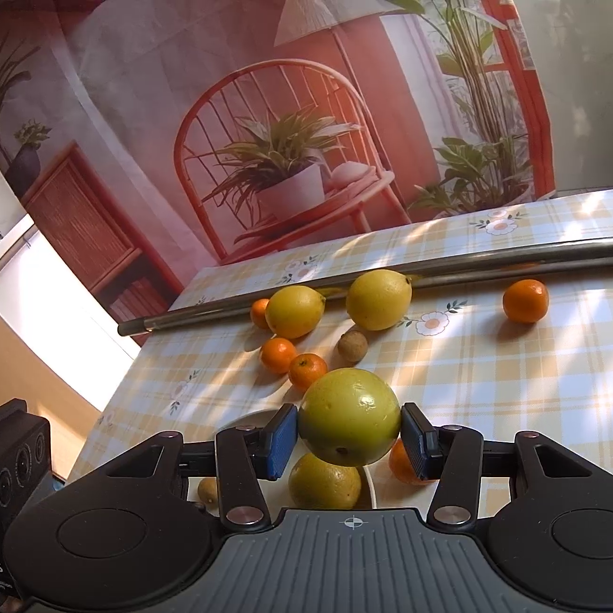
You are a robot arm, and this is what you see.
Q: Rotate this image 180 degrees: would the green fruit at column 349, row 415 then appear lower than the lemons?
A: no
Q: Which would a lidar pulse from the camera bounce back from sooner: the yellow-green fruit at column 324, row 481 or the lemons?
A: the yellow-green fruit
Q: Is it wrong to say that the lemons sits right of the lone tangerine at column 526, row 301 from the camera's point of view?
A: yes
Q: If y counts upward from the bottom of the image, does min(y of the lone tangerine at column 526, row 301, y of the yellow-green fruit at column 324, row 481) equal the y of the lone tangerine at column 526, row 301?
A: no
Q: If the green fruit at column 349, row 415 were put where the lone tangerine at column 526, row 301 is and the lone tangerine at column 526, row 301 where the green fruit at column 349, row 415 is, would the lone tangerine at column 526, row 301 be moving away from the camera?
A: no
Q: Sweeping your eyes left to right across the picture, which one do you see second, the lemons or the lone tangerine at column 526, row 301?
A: the lone tangerine
